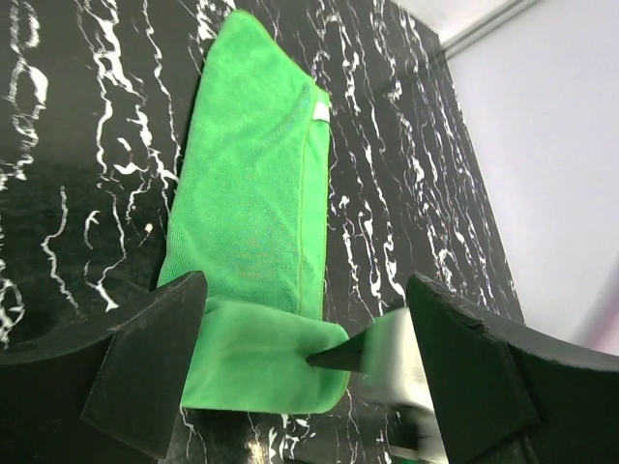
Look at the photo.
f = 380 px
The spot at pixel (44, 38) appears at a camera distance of twenty-seven centimetres.
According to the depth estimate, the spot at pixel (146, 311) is ten centimetres from the camera.
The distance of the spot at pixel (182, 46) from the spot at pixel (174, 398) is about thirty-three centimetres.
